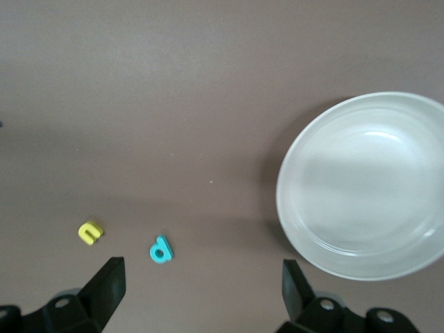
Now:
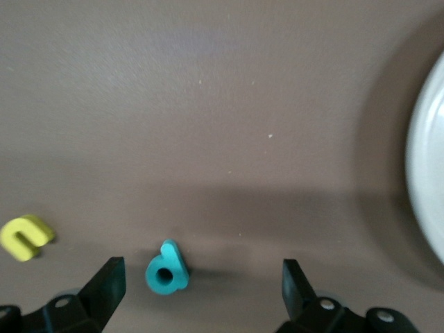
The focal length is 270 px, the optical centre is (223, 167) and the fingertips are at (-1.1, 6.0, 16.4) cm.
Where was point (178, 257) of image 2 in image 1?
[165, 244]
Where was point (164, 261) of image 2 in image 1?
[158, 246]
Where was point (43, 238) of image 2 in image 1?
[98, 233]
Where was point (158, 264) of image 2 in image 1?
[155, 247]
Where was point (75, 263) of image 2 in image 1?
[115, 246]
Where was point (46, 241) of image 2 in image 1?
[100, 234]
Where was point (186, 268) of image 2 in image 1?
[171, 249]
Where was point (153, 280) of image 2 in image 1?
[154, 255]
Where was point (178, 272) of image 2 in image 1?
[166, 251]
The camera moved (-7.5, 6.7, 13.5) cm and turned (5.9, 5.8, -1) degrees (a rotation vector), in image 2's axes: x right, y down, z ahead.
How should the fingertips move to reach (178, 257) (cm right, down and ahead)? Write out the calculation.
In image 1: (165, 244)
Lens distortion: small
Corrected for the turn = (165, 244) rotated by (-5.9, -5.8, 1) degrees = (131, 276)
Shift in x = 131 - 178 = -47 px
Pixels from centre = 131 - 223 = -92 px
Depth = (focal length · move right - pixels from centre · move ahead) / shift = (270 · (-7.5) - (-92) · 13.5) / (-47) = (-2025 - (-1242)) / (-47) = -783 / (-47) = 16.7 cm
Right of the camera = (x - centre x) · depth / focal length = (178 - 223) · 16.7 / 270 = -2.8 cm
Down from the camera = (y - centre y) · depth / focal length = (257 - 167) · 16.7 / 270 = 5.6 cm
From the fingertips = (right, down, depth) - fingertips = (-2.8, 5.6, 16.7) - (-1.1, 6.0, 16.4) = (-1.7, -0.4, 0.3) cm
If I closed now, would that point be between the fingertips? yes
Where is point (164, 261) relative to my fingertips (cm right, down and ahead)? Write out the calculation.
In image 1: (158, 246)
Lens distortion: small
Corrected for the turn = (158, 246) rotated by (-5.9, -5.8, 1) degrees = (123, 279)
Shift in x = 123 - 164 = -41 px
Pixels from centre = 123 - 223 = -100 px
Depth = (focal length · move right - pixels from centre · move ahead) / shift = (270 · (-7.5) - (-100) · 13.5) / (-41) = (-2025 - (-1350)) / (-41) = -675 / (-41) = 16.5 cm
Right of the camera = (x - centre x) · depth / focal length = (164 - 223) · 16.5 / 270 = -3.6 cm
Down from the camera = (y - centre y) · depth / focal length = (261 - 167) · 16.5 / 270 = 5.7 cm
From the fingertips = (right, down, depth) - fingertips = (-3.6, 5.7, 16.5) - (-1.1, 6.0, 16.4) = (-2.5, -0.3, 0.1) cm
If I closed now, would that point be between the fingertips? maybe
